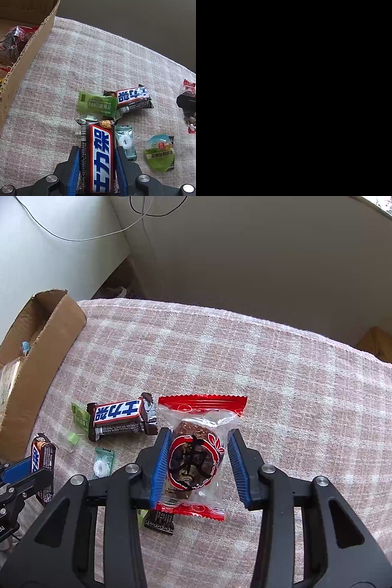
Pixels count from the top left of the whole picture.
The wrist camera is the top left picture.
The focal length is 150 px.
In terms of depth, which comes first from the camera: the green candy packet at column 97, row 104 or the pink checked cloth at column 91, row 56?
The green candy packet.
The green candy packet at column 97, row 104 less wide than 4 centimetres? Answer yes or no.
Yes.
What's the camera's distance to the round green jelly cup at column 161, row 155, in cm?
Approximately 18 centimetres.
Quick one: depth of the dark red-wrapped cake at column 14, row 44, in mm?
Approximately 138 millimetres.
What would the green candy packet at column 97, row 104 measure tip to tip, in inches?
Approximately 2 inches.
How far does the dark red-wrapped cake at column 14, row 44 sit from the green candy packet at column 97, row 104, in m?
Approximately 0.12 metres.
